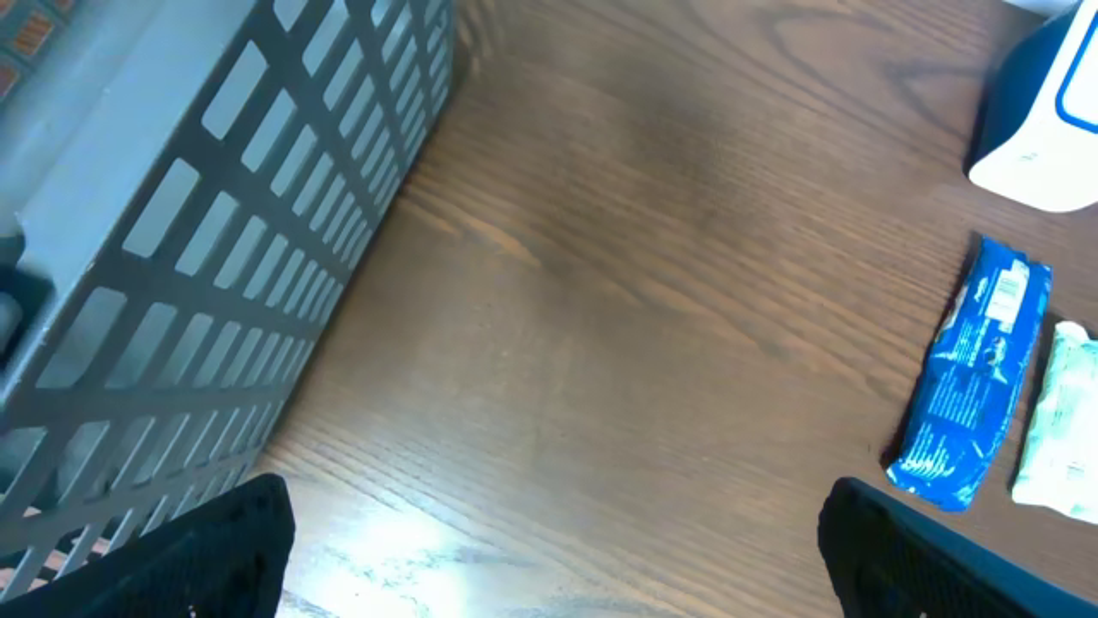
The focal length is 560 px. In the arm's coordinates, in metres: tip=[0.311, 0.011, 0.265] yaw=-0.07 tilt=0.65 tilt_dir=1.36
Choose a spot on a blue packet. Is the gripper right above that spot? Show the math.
Blue packet: at (971, 373)
Going straight down, the gripper lands at: (507, 441)
Offset right in the image ≈ 0.313 m
Offset up in the image ≈ 0.046 m
Image right, in the arm's axes = (cos(yaw), sin(yaw)) = (cos(-0.07), sin(-0.07)) = (0.998, -0.070)
Image up, in the arm's axes = (-sin(yaw), cos(yaw)) = (0.070, 0.998)
Move = offset right × image right + offset up × image up = 0.313 × (0.998, -0.070) + 0.046 × (0.070, 0.998) = (0.316, 0.024) m
Goal = tip + move = (0.311, 0.011) + (0.316, 0.024) = (0.627, 0.035) m
Length of the move = √(0.316² + 0.024²) = 0.317 m
Lined up (within 0.02 m)? 0.317 ≥ 0.02, so no
